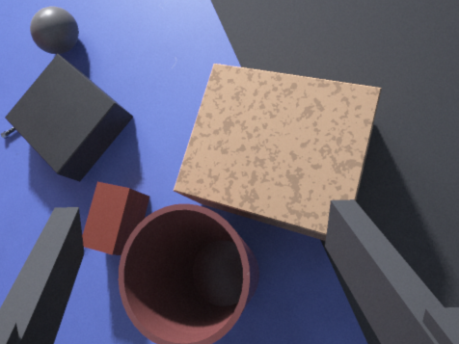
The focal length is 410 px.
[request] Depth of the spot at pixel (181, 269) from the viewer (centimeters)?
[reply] Approximately 26 centimeters
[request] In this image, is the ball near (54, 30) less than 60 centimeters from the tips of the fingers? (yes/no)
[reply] Yes
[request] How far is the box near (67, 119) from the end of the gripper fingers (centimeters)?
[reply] Approximately 18 centimeters
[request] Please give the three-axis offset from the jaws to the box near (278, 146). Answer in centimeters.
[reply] Right 4 centimeters; up 1 centimeter; forward 6 centimeters
